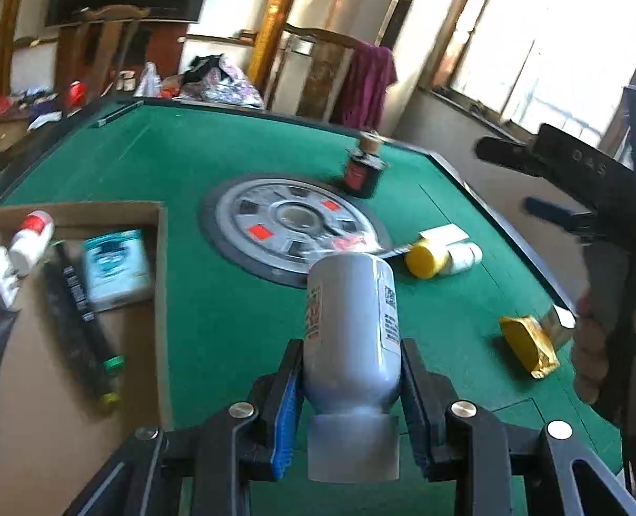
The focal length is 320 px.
Input: Compute the depth of point (271, 18) in camera coordinates. (Unit: mm)
Output: 1672 mm
Input: What is the direct line distance between point (264, 125) and point (127, 304)? (Unit: mm)
Output: 505 mm
Input: For this image, is point (127, 304) less than 460 mm away from the camera? (Y/N)
Output: Y
Input: Find the distance between point (264, 125) and the camera. (Unit: mm)
Output: 617 mm
Input: Is point (191, 454) less than 100 mm out from the lens? (Y/N)
Output: Y
Input: Determine the additional camera distance of point (174, 72) over point (566, 271). (Unit: mm)
Output: 803 mm
Input: In this picture, how far from the camera is point (246, 386)? (Unit: mm)
Output: 203 mm
Input: What's the spatial distance between point (246, 386) and point (191, 454)? (Unit: mm)
Output: 143 mm
